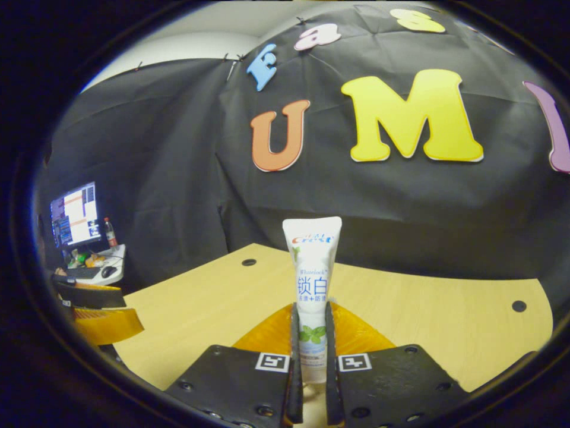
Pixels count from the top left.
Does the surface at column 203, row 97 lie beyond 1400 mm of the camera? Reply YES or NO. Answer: NO
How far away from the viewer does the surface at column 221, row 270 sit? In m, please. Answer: 0.567 m
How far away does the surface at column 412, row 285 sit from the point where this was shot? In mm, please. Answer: 339 mm
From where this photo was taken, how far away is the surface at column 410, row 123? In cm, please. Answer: 33.3 cm
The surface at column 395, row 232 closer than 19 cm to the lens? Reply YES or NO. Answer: NO
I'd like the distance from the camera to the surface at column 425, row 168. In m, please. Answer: 0.338 m
